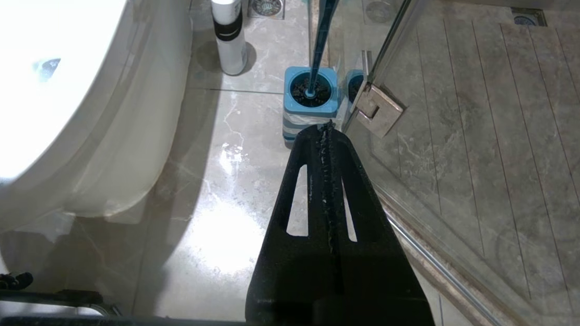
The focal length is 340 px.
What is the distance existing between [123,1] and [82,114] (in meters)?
0.15

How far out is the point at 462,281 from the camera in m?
0.65

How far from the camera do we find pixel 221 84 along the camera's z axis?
0.82 m

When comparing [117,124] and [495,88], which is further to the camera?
[117,124]

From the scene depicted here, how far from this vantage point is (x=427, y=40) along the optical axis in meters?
0.34

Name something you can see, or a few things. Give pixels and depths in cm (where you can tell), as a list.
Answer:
- cleaner bottle (228, 23): 66.9 cm
- toilet brush (322, 33)
- glass door hinge (378, 109)

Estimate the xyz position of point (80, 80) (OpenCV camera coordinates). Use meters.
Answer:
(-0.221, -0.087, 0.348)

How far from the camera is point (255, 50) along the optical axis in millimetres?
862

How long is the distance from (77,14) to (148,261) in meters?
0.47

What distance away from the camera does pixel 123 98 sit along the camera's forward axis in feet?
1.49

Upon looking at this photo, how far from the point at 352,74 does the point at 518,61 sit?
0.26 m

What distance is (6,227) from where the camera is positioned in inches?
14.24

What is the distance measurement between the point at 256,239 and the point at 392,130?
14.13 inches

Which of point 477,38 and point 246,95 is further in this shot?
point 246,95

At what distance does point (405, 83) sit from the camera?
410 mm

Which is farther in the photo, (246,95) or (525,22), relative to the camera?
(246,95)

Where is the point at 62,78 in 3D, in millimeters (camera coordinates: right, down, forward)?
(-239, -89, 347)

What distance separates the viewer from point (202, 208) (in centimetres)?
71.1
